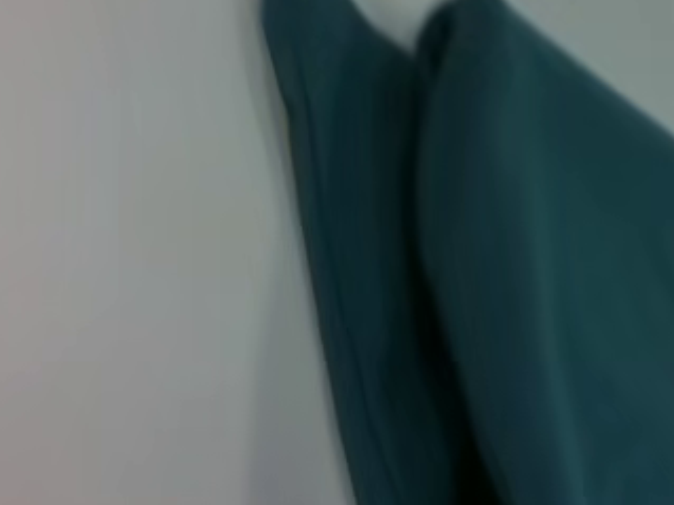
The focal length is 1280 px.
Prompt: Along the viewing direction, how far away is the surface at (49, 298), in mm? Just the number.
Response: 227

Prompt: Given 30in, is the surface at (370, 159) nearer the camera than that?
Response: Yes

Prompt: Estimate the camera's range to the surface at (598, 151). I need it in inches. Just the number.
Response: 15.3

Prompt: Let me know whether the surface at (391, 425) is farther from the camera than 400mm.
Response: No

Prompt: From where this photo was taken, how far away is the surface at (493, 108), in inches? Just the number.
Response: 12.9

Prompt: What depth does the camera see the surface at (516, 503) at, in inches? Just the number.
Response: 10.4

